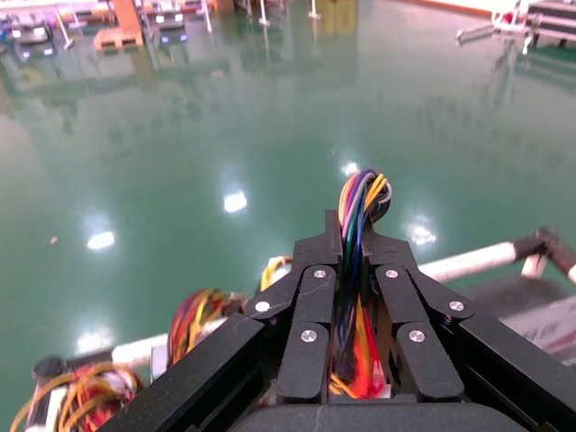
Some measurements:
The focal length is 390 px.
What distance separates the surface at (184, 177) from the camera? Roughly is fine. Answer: Somewhere near 2.4 m.
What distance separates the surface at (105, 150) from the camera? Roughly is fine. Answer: Somewhere near 2.8 m.
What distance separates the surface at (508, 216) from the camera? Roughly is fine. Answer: Somewhere near 1.9 m.
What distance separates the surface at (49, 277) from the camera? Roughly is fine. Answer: Somewhere near 1.8 m.
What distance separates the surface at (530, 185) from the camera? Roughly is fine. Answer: Somewhere near 2.1 m.
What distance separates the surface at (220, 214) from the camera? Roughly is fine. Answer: Somewhere near 2.1 m.
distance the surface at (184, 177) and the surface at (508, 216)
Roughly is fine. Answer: About 1.8 m, straight-line.
